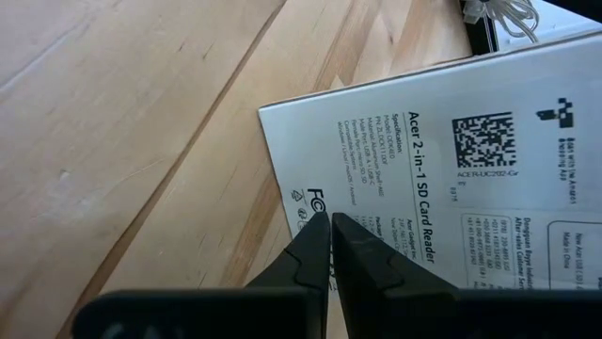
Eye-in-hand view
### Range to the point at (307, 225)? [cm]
9.2

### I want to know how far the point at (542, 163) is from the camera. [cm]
7.5

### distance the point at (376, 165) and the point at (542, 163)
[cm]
4.3

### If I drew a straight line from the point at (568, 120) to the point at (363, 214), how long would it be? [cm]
6.1

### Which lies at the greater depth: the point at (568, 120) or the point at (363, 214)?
point at (363, 214)

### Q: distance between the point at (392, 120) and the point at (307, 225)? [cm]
4.1

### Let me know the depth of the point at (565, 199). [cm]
7.5

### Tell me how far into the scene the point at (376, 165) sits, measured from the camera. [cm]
9.9

